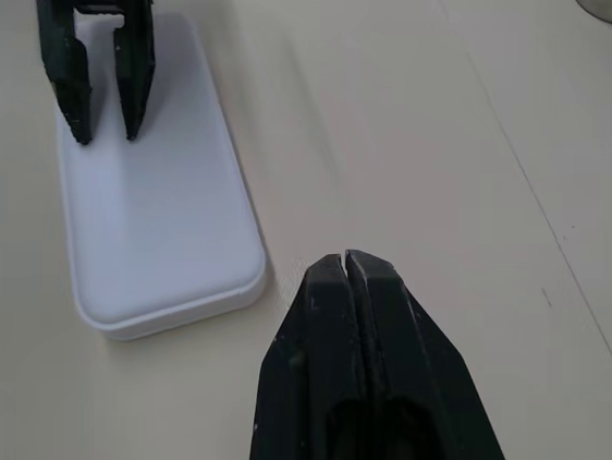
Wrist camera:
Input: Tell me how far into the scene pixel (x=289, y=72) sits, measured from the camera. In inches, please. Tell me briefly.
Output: The distance between the lens and pixel (x=289, y=72) is 11.6in.
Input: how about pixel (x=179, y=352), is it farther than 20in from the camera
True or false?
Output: false
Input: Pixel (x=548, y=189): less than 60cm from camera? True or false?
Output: true
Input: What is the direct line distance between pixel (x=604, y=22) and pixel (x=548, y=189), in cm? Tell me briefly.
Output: A string stretched from pixel (x=604, y=22) to pixel (x=548, y=189) would measure 21.6cm.
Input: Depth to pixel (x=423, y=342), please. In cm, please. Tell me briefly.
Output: Seen from the camera, pixel (x=423, y=342) lies at a depth of 6.5cm.
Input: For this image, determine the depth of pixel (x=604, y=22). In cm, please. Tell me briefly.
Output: Looking through the camera, pixel (x=604, y=22) is about 37.8cm away.
